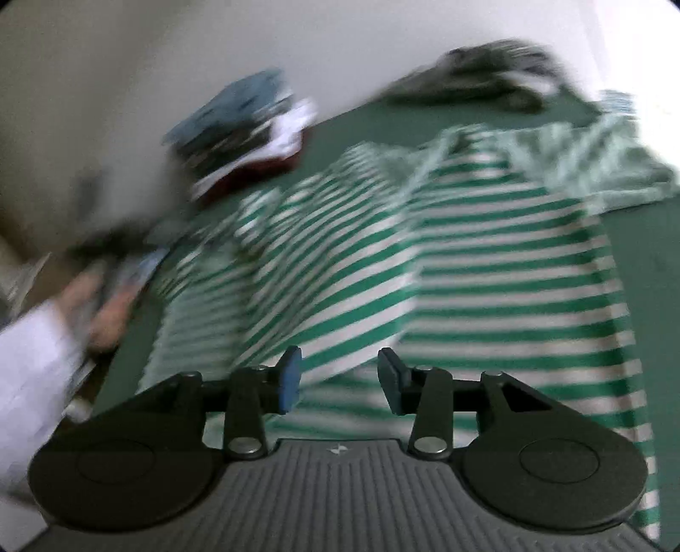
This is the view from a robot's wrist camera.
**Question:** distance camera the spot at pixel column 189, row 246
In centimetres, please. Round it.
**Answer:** 56 centimetres

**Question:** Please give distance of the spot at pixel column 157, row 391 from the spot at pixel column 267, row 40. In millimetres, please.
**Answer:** 738 millimetres

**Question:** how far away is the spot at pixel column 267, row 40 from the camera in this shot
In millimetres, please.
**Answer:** 544 millimetres

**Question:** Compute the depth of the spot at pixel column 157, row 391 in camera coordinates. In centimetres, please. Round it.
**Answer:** 8 centimetres

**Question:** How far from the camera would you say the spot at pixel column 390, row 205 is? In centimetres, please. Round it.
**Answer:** 29 centimetres

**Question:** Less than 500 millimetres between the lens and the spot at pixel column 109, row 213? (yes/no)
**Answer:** no

